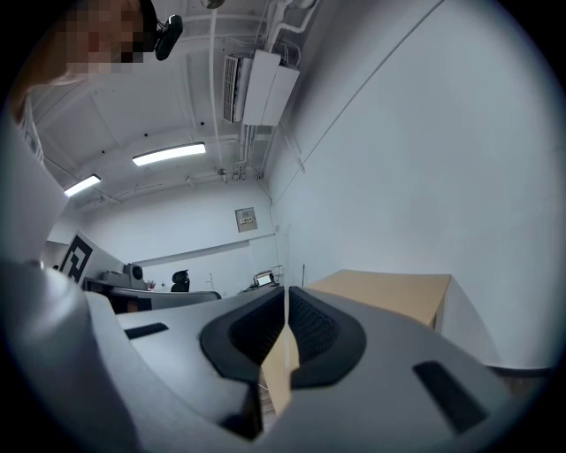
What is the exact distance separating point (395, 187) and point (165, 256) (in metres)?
3.899

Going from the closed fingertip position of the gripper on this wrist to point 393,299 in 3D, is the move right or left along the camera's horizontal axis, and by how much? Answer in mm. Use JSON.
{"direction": "right", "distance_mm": 553}

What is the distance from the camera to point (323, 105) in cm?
103.9

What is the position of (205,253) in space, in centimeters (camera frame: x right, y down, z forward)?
(-178.5, 66.7, 269.8)

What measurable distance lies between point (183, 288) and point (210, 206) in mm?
1948

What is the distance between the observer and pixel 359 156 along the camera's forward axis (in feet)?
2.871

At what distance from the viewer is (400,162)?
614 mm

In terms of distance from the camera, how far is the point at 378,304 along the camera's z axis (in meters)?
0.525

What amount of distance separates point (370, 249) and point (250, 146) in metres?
2.446

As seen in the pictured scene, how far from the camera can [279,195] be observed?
259.9 centimetres

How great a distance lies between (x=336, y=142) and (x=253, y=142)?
1.673 meters

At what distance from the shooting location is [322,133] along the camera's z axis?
1.160m

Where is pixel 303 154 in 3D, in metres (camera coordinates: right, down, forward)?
(0.230, -0.868, 1.554)

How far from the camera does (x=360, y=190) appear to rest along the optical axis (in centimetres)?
94.9

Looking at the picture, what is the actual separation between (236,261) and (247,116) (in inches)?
107.66

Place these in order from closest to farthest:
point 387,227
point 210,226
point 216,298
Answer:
point 216,298 < point 387,227 < point 210,226

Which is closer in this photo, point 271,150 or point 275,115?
point 275,115

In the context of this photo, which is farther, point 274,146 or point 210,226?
point 210,226

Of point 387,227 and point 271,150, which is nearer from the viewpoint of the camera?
point 387,227

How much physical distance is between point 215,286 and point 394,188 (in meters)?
3.405

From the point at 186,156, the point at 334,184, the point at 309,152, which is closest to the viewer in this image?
the point at 334,184

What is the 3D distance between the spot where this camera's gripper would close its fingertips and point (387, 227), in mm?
991

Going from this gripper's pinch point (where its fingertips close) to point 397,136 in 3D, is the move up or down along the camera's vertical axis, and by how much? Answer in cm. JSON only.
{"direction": "up", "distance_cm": 57.4}

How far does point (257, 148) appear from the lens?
2460 millimetres

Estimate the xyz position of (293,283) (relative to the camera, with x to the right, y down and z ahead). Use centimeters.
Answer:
(17.7, 135.7, 287.2)

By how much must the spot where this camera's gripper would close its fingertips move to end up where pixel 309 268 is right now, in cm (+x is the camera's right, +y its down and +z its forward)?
(39.1, 64.6, 189.7)

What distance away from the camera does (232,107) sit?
1.208 metres
